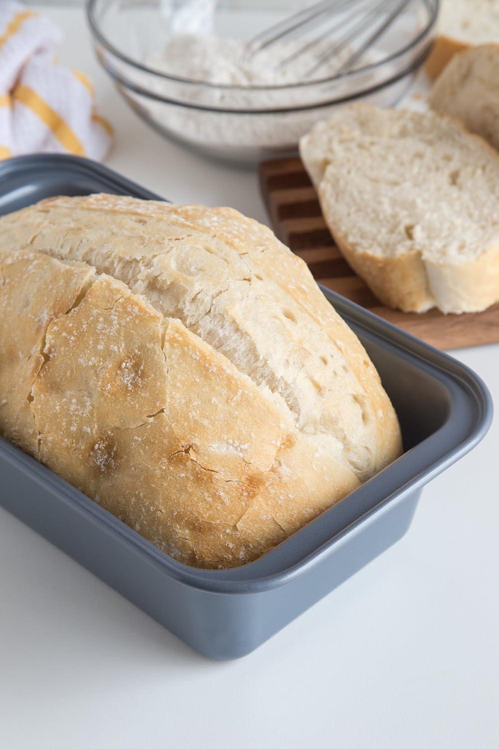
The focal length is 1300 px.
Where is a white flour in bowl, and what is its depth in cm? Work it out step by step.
Pixel: (245, 76)
Edges: (140, 100), (391, 91)
Apparent size = √((391 − 140)² + (100 − 91)²) = 251 px
True size ≈ 16.5 cm
Distance from the camera = focal length × true size ÷ apparent size = 1300 × 16.5 ÷ 251 = 85.5 cm
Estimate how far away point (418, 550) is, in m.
0.66
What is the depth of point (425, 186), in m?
0.79
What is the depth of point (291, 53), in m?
0.91
